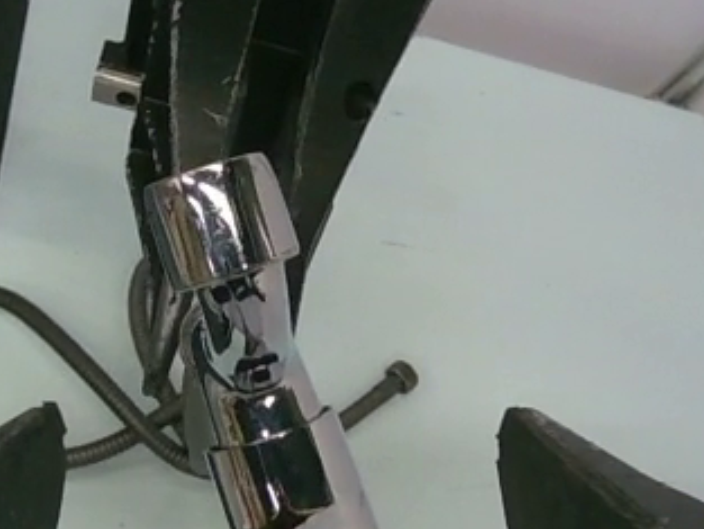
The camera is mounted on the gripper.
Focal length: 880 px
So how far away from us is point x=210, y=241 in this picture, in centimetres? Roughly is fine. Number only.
15
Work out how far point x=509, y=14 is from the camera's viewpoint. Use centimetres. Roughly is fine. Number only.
92
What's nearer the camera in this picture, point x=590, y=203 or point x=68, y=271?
point x=68, y=271
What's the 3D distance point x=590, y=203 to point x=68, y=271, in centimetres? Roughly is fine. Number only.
49
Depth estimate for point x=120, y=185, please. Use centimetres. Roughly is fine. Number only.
65
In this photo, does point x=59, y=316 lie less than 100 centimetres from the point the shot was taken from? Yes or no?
Yes
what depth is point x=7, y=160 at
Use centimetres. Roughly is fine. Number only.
62
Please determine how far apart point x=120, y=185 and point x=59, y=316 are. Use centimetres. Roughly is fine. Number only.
12
